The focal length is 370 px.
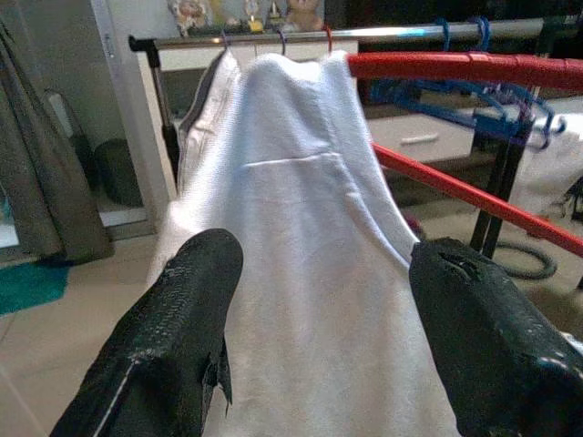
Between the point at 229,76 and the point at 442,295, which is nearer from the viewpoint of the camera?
the point at 442,295

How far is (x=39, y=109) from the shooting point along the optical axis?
1213 millimetres

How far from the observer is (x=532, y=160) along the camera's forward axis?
2.609 feet

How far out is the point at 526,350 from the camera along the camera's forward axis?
2.32 inches

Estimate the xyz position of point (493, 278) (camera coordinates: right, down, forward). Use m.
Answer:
(0.037, 0.012, 0.070)

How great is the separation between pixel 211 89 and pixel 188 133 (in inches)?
3.90

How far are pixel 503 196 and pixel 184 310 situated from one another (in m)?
0.89

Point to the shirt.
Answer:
(301, 237)

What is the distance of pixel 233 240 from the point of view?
0.10 m

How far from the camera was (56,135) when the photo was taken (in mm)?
1261

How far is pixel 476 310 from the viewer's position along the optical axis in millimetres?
69

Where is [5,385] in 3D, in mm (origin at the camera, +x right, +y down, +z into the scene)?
(-819, 470, 1030)

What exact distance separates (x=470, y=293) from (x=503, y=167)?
0.87m

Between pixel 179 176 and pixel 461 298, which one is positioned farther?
pixel 179 176

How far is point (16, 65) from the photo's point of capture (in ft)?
3.74

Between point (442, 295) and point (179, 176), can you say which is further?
point (179, 176)

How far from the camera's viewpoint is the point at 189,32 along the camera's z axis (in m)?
1.10

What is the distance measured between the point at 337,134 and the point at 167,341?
0.443 feet
